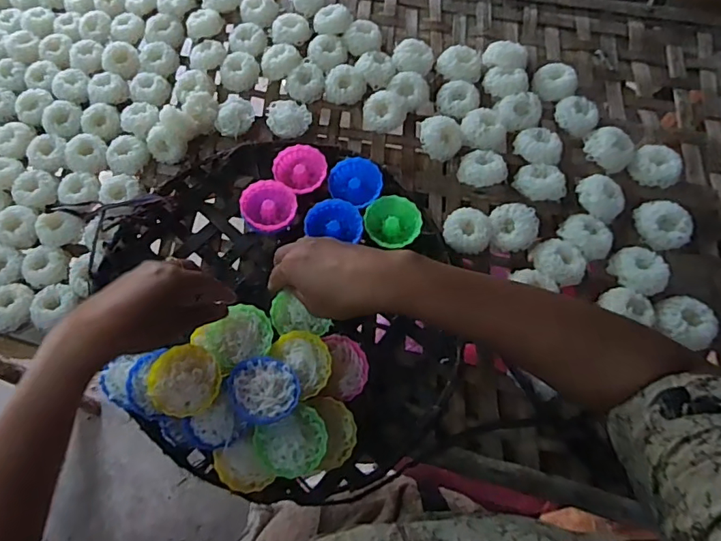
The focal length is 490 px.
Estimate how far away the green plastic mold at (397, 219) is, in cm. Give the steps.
Opposite edges: (363, 221), (423, 221)
Physical size: about 6.6 cm
Apparent size = 423 - 363 = 60 px
Depth = focal length * physical size / apparent size = 490 * 6.6 / 60 = 53.9 cm
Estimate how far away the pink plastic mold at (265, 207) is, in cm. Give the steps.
Opposite edges: (239, 207), (297, 207)
Physical size: about 6.7 cm
Apparent size = 297 - 239 = 58 px
Depth = focal length * physical size / apparent size = 490 * 6.7 / 58 = 56.6 cm
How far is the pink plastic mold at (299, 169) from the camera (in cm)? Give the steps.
Opposite edges: (271, 170), (328, 170)
Physical size: about 6.7 cm
Apparent size = 328 - 271 = 57 px
Depth = focal length * physical size / apparent size = 490 * 6.7 / 57 = 57.6 cm
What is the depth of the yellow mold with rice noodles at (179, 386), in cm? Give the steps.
Opposite edges: (146, 381), (221, 381)
Physical size: about 6.5 cm
Apparent size = 221 - 146 = 75 px
Depth = focal length * physical size / apparent size = 490 * 6.5 / 75 = 42.5 cm
